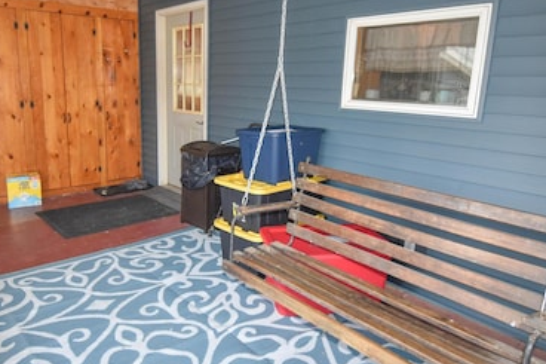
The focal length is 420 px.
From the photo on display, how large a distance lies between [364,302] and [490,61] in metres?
1.67

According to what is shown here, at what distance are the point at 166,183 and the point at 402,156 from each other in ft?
12.1

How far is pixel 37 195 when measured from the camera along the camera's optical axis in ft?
16.1

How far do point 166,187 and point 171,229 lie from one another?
5.49ft

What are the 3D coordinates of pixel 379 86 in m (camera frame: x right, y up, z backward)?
(0.80, 0.74, -3.34)

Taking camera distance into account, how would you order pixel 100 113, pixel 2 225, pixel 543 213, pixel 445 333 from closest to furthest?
1. pixel 445 333
2. pixel 543 213
3. pixel 2 225
4. pixel 100 113

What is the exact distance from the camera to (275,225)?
3.45 m

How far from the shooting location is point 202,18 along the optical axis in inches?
191

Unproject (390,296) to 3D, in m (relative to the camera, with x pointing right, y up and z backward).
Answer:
(0.64, -0.64, -2.47)

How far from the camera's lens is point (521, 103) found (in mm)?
2667

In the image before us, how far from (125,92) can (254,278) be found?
4.25 metres

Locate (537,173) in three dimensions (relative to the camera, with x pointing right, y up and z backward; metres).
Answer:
(1.54, 0.06, -2.67)

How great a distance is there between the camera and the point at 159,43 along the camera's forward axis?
5.39 meters

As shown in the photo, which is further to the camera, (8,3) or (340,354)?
(8,3)

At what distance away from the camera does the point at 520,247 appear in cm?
220

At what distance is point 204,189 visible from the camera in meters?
4.08

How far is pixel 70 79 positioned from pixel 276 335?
4.37 metres

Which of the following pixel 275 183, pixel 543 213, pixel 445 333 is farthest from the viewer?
pixel 275 183

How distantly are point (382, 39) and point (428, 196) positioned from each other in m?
1.38

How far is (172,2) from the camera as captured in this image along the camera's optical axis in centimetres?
506

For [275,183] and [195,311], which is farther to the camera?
[275,183]

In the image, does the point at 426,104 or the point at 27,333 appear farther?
the point at 426,104

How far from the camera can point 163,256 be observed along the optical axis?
11.8 feet
